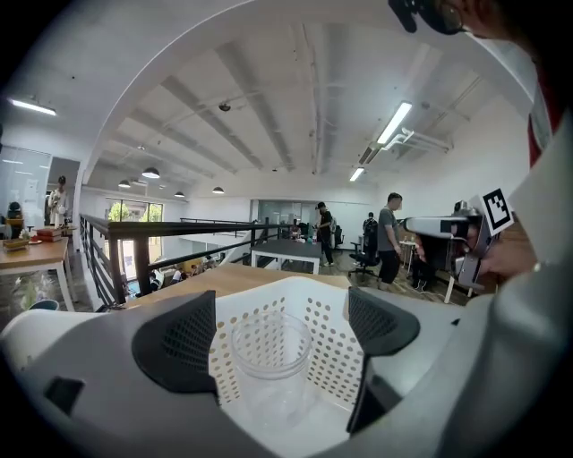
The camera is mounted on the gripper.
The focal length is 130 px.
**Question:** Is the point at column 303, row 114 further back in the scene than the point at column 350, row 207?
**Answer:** nope

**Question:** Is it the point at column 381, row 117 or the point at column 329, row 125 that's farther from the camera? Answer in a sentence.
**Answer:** The point at column 329, row 125 is farther.

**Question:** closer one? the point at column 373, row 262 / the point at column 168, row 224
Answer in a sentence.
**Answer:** The point at column 168, row 224 sits closer.

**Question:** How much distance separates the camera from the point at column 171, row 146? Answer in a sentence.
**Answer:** It's about 367 cm away.

